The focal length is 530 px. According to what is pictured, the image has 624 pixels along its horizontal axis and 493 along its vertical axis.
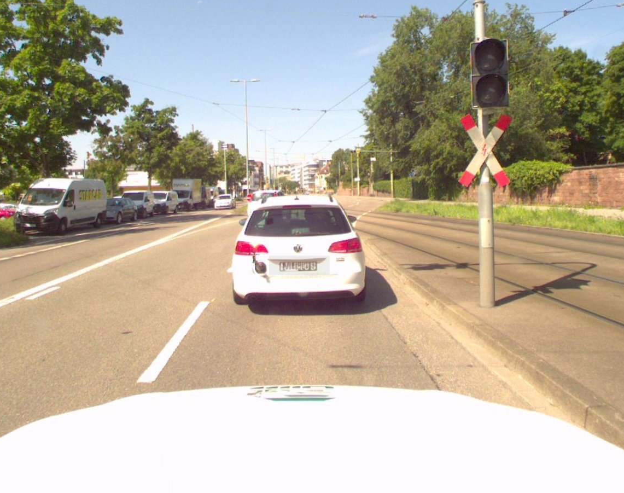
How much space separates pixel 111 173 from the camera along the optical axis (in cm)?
3723

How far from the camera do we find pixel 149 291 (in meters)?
8.31

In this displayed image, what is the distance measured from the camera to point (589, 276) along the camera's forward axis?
8375 millimetres

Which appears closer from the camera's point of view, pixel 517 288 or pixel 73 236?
pixel 517 288

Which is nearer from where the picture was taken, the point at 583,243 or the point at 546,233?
the point at 583,243

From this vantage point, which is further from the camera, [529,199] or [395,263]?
[529,199]

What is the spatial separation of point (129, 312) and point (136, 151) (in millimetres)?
33359

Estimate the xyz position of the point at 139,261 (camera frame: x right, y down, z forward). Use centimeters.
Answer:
(-397, 32, 1201)

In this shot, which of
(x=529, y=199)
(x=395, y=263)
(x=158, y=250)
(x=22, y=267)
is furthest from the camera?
(x=529, y=199)

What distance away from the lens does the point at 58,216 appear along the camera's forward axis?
72.7ft

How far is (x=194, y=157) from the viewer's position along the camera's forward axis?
2190 inches

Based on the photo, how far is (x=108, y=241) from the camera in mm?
18171

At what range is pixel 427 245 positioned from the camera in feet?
43.8

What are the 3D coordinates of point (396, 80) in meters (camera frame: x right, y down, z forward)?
(7.46, -14.76, 46.73)

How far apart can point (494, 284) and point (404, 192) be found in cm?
5942

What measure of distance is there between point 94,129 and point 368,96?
27.5 meters

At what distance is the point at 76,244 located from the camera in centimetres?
1771

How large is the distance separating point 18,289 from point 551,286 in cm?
838

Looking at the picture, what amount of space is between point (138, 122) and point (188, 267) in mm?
39343

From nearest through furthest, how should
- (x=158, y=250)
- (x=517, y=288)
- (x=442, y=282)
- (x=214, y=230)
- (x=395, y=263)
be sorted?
(x=517, y=288), (x=442, y=282), (x=395, y=263), (x=158, y=250), (x=214, y=230)

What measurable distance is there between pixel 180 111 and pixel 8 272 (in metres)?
40.2

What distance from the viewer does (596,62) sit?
70354mm

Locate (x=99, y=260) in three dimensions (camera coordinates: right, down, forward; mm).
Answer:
(-5211, 294, 12722)
